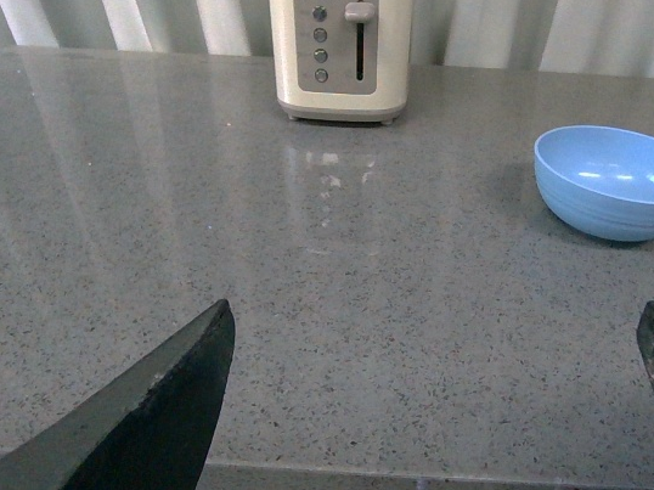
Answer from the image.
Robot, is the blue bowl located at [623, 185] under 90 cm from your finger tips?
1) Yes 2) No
1)
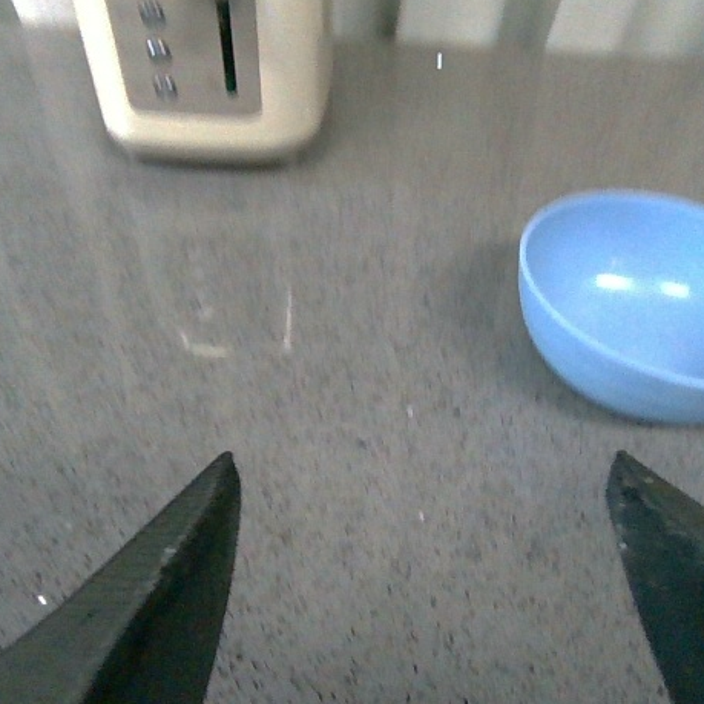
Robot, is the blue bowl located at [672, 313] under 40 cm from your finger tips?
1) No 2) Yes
2)
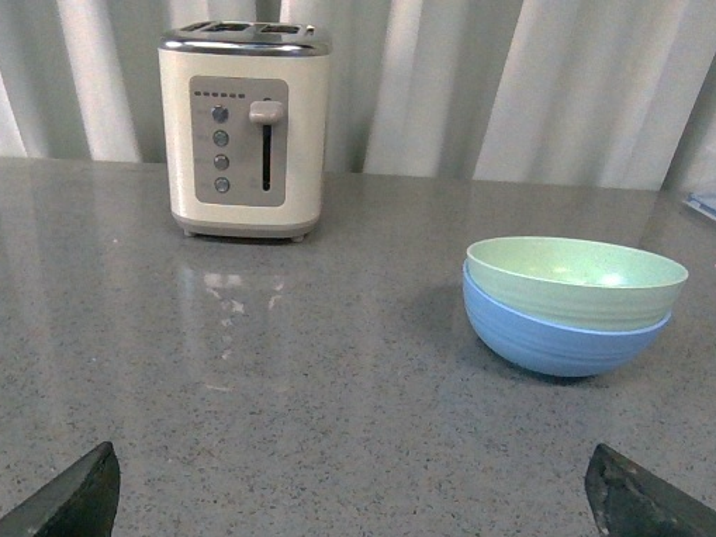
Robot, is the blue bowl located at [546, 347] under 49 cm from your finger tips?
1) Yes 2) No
1)
